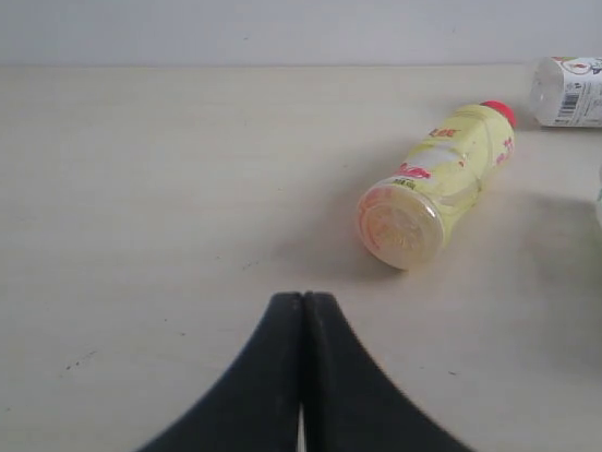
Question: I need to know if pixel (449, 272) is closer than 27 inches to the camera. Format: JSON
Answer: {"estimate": true}

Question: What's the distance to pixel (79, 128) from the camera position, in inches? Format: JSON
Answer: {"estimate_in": 20.6}

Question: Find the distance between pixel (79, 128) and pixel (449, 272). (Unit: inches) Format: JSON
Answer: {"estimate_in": 14.7}

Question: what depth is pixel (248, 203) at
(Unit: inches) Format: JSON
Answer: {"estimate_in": 17.0}

